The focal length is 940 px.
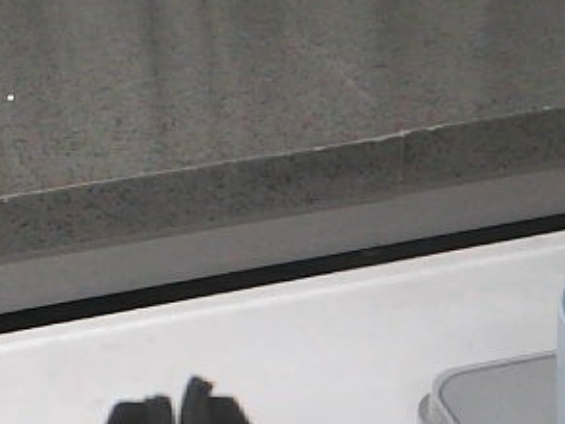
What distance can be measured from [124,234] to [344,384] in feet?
0.514

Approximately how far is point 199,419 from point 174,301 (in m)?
0.501

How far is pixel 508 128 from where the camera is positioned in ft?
2.024

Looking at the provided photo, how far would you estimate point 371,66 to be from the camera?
0.696m

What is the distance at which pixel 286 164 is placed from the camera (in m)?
0.574

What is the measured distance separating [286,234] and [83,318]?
0.141 metres

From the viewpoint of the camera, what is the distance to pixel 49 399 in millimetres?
518

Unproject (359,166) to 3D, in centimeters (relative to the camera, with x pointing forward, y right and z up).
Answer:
(59.3, 4.7, 2.8)

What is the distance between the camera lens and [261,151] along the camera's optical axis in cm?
57.2

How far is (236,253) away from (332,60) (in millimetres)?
185

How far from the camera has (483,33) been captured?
0.754 m

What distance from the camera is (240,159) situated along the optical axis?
565 millimetres

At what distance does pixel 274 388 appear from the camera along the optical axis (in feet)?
1.736

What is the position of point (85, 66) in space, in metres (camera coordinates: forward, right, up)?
(0.711, -0.149, 0.111)

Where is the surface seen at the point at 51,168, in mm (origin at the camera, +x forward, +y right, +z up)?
(555, -138, 26)

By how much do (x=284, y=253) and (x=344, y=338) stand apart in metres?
0.077

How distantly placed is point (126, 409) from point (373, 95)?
547 mm

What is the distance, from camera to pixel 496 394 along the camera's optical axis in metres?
0.468
